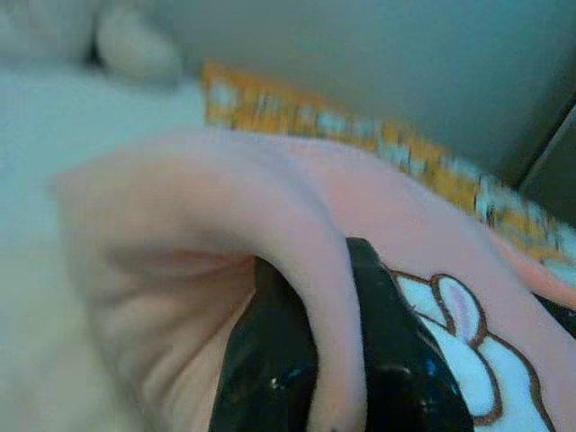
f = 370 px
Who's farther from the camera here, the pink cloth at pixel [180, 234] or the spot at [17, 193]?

The spot at [17, 193] is deeper.

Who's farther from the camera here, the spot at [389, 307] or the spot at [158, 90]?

The spot at [158, 90] is deeper.

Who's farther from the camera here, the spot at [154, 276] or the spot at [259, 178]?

The spot at [154, 276] is deeper.

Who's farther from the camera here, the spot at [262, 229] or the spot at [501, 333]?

The spot at [501, 333] is deeper.

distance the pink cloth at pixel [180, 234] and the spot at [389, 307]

About 5.4 centimeters, straight-line.

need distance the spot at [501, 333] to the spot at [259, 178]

Around 8.6 centimeters.

